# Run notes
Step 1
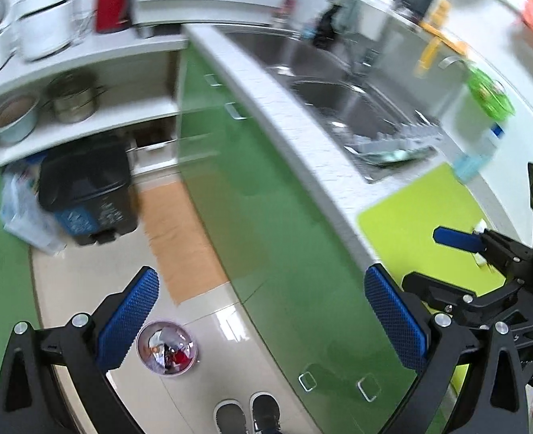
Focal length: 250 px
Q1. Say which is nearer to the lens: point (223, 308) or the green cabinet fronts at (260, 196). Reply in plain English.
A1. The green cabinet fronts at (260, 196), by the look of it.

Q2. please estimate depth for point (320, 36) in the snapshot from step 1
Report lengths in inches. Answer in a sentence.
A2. The depth is 29.3 in.

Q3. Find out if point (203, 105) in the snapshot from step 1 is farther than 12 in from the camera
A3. yes

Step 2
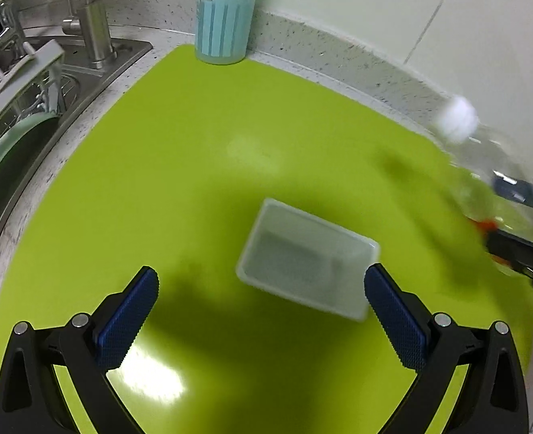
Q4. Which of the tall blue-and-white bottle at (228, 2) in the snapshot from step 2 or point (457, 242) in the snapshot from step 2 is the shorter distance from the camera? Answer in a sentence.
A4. The tall blue-and-white bottle at (228, 2) in the snapshot from step 2 is closer to the camera.

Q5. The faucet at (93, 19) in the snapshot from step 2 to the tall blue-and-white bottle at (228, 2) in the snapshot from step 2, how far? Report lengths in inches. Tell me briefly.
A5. Just about 6.4 in.

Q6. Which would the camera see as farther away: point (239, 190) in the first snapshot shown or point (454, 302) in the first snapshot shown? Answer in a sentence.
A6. That would be point (239, 190) in the first snapshot shown.

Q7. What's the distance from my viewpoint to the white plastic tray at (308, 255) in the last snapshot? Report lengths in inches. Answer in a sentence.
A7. The depth is 6.9 in.

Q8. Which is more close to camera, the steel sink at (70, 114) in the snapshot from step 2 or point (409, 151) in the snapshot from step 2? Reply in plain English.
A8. The steel sink at (70, 114) in the snapshot from step 2, I think.

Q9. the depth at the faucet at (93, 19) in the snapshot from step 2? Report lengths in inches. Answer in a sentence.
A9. The camera is 6.2 in from the faucet at (93, 19) in the snapshot from step 2.

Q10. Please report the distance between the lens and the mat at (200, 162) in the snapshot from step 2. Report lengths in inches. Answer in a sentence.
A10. The camera is 7.4 in from the mat at (200, 162) in the snapshot from step 2.

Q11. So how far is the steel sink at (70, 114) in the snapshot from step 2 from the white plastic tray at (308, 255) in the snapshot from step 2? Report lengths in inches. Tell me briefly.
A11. 10.5 in or so.

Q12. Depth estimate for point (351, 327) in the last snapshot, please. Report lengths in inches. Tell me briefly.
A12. Roughly 6.4 in from the viewpoint.

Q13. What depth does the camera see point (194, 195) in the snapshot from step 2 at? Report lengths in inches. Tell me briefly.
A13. About 6.9 in from the camera.

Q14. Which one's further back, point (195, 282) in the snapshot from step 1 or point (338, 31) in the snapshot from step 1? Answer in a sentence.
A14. It would be point (195, 282) in the snapshot from step 1.

